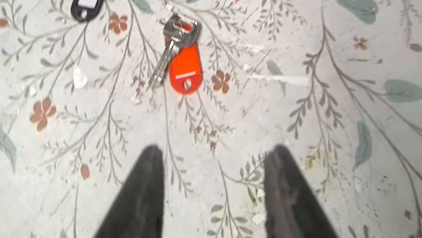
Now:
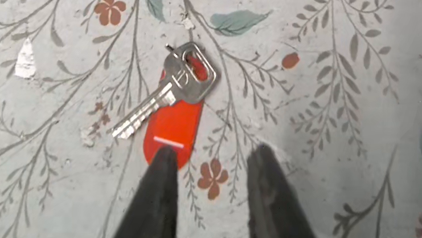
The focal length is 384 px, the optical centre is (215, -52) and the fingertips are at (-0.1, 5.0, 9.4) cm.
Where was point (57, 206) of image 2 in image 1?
[133, 146]
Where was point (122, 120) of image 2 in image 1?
[152, 77]
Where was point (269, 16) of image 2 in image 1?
out of view
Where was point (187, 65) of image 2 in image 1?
[178, 27]
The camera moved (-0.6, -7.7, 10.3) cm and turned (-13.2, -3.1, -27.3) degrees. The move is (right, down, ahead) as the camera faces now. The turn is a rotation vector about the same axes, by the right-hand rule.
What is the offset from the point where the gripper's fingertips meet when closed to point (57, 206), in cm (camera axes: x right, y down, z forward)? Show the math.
Same point in image 1: (133, 146)
Lens distortion: small
With the camera's turn undone = (133, 146) rotated by (13.2, 3.1, 27.3) degrees = (104, -3)
Parallax in y = -3 - 206 = -209 px
Pixels from centre = -3 - (-52) = 49 px
Depth = (focal length · move down - pixels from centre · move ahead) / parallax = (384 · (-7.7) - 49 · 10.3) / (-209) = (-2956.8 - 504.7) / (-209) = -3461.5 / (-209) = 16.6 cm
Right of the camera ≈ -6.8 cm
Down from the camera ≈ 10.5 cm
Offset = (right, down, depth) - fingertips = (-6.8, 10.5, 16.6) - (-0.1, 5.0, 9.4) = (-6.7, 5.5, 7.2) cm
Between the fingers? no
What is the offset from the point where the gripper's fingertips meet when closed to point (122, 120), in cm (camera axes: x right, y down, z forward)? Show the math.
Same point in image 1: (152, 77)
Lens distortion: small
With the camera's turn undone = (152, 77) rotated by (13.2, 3.1, 27.3) degrees = (145, -49)
Parallax in y = -49 - 120 = -169 px
Pixels from centre = -49 - (-52) = 3 px
Depth = (focal length · move down - pixels from centre · move ahead) / parallax = (384 · (-7.7) - 3 · 10.3) / (-169) = (-2956.8 - 30.9) / (-169) = -2987.7 / (-169) = 17.7 cm
Right of the camera ≈ -4.3 cm
Down from the camera ≈ 7.4 cm
Offset = (right, down, depth) - fingertips = (-4.3, 7.4, 17.7) - (-0.1, 5.0, 9.4) = (-4.2, 2.4, 8.3) cm
Between the fingers? no
